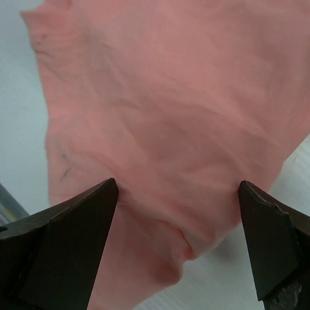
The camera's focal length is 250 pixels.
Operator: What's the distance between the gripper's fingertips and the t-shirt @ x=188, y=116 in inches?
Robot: approximately 1.7 inches
